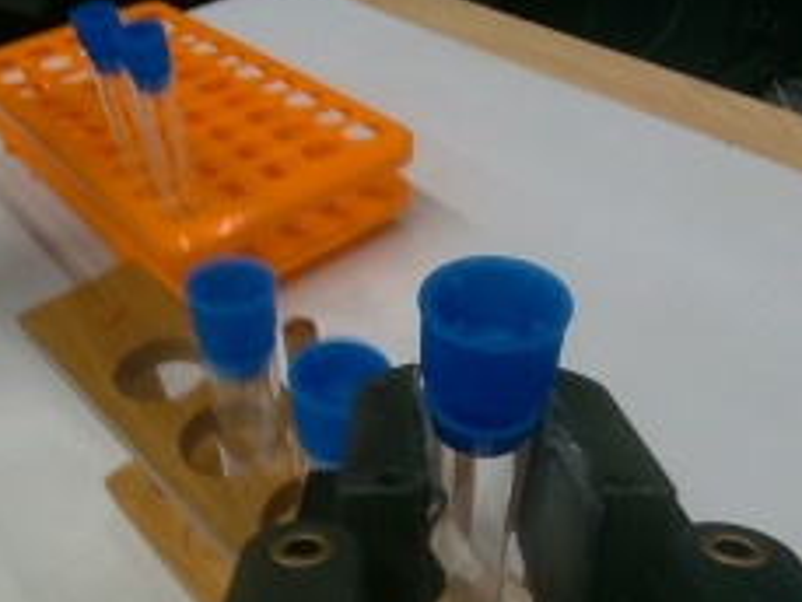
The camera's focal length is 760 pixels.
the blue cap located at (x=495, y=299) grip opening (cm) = 1.3
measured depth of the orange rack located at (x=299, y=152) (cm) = 32.4
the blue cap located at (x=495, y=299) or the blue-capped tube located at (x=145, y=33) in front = blue cap
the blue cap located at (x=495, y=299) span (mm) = 20
